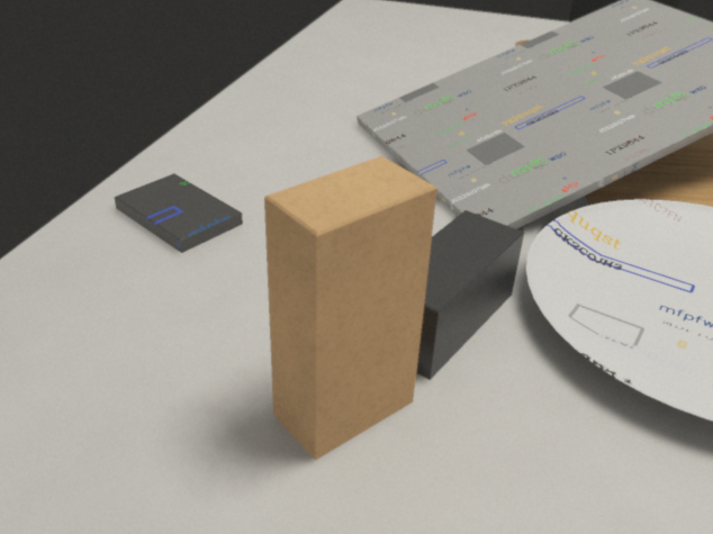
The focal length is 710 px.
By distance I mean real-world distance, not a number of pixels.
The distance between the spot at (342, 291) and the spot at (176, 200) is 206 mm.
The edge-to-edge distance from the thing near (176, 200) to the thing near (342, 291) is 125 mm.
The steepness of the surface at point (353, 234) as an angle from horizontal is 90°.
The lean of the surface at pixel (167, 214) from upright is 90°.
